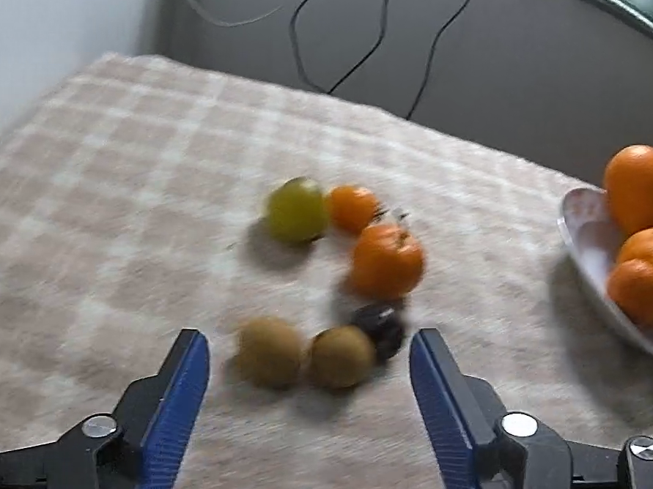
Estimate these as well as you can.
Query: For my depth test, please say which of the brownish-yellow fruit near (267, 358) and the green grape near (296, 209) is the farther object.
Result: the green grape
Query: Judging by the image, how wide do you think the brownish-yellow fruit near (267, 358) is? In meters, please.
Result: about 0.025 m
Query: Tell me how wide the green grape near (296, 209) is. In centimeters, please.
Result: about 3.0 cm
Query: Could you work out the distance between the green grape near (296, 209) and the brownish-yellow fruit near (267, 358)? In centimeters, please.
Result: about 8.4 cm
